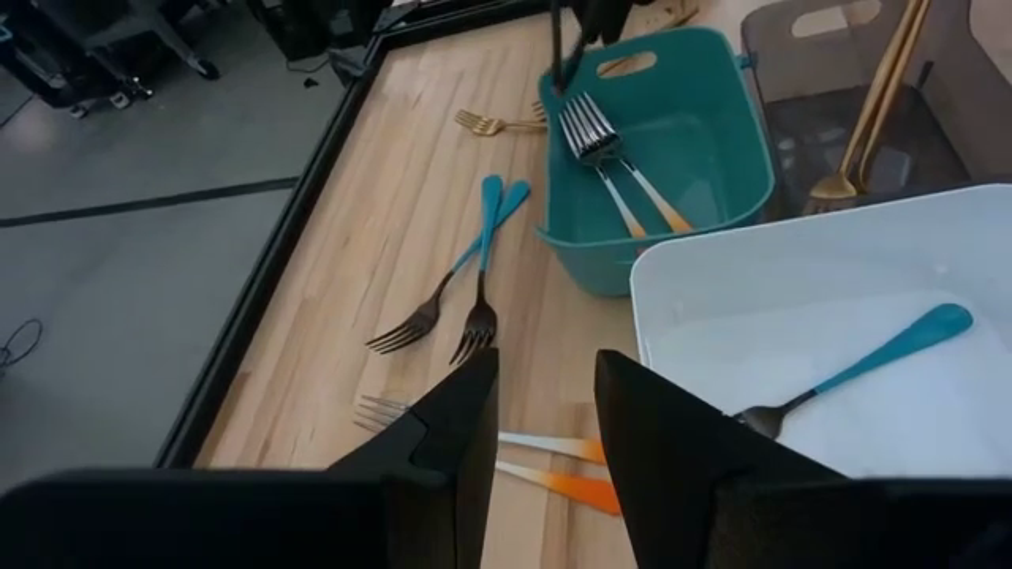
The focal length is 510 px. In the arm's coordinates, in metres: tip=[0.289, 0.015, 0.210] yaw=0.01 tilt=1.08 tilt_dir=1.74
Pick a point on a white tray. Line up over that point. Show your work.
White tray: at (767, 301)
Going straight down, the gripper lands: below the image
Offset right in the image ~ 0.098 m
Offset up in the image ~ 0.144 m
Image right, in the arm's axes = (cos(yaw), sin(yaw)) = (cos(0.01), sin(0.01)) = (1.000, 0.010)
Image up, in the arm's axes = (-sin(yaw), cos(yaw)) = (-0.010, 1.000)
Move = offset right * image right + offset up * image up = 0.098 * (1.000, 0.010) + 0.144 * (-0.010, 1.000) = (0.097, 0.145) m
Target = tip + move = (0.289, 0.015) + (0.097, 0.145) = (0.386, 0.160) m
Distance to move = sqrt(0.097**2 + 0.145**2) = 0.174 m
Lined up before moving (within 0.02 m)? 0.174 >= 0.02, so no
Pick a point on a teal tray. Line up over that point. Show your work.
Teal tray: at (675, 105)
Going straight down, the gripper lands: below the image
Offset right in the image ~ 0.088 m
Offset up in the image ~ 0.350 m
Image right, in the arm's axes = (cos(yaw), sin(yaw)) = (cos(0.01), sin(0.01)) = (1.000, 0.010)
Image up, in the arm's axes = (-sin(yaw), cos(yaw)) = (-0.010, 1.000)
Move = offset right * image right + offset up * image up = 0.088 * (1.000, 0.010) + 0.350 * (-0.010, 1.000) = (0.084, 0.351) m
Target = tip + move = (0.289, 0.015) + (0.084, 0.351) = (0.373, 0.366) m
Distance to move = sqrt(0.084**2 + 0.351**2) = 0.361 m
Lined up before moving (within 0.02 m)? 0.361 >= 0.02, so no
